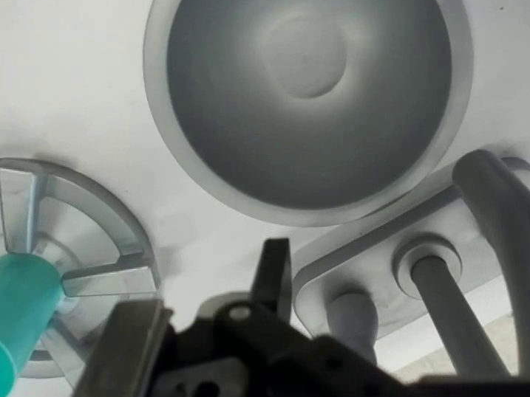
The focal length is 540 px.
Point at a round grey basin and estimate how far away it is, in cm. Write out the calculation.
Position in the image: (308, 63)
Edge pixels: (145, 80), (470, 80)
Size in the image = 470 - 145 = 325 px
True size ~ 16.4 cm
Depth = focal length * true size / size in the image = 540 * 16.4 / 325 = 27.2 cm
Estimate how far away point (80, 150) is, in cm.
28.9
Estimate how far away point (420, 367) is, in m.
0.375
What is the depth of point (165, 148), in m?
0.294
